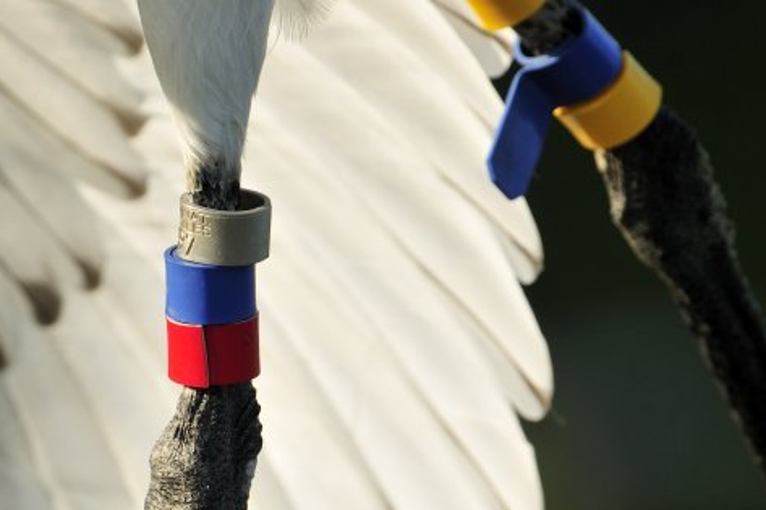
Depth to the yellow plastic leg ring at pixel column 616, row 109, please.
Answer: 47 centimetres
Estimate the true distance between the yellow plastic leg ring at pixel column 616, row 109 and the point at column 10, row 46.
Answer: 10 centimetres
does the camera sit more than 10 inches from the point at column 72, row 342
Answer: yes
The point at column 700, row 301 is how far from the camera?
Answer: 49 centimetres
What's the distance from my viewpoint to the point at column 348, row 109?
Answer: 50 centimetres
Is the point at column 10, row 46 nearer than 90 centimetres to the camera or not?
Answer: yes
